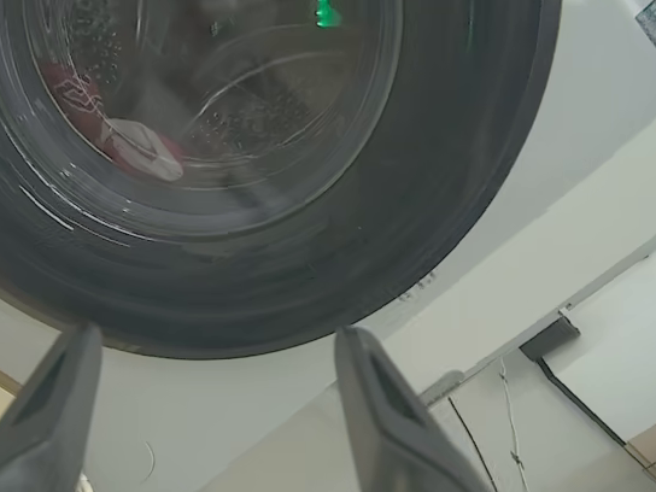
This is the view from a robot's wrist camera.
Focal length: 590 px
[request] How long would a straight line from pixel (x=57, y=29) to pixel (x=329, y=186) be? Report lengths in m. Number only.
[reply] 0.244
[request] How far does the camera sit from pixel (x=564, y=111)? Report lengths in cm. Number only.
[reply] 45.4
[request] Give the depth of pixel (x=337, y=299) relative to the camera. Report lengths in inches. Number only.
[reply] 17.9
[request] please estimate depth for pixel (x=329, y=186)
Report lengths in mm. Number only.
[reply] 445
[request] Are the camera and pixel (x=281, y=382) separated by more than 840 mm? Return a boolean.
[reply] False
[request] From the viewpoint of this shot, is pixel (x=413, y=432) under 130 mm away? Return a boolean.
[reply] True
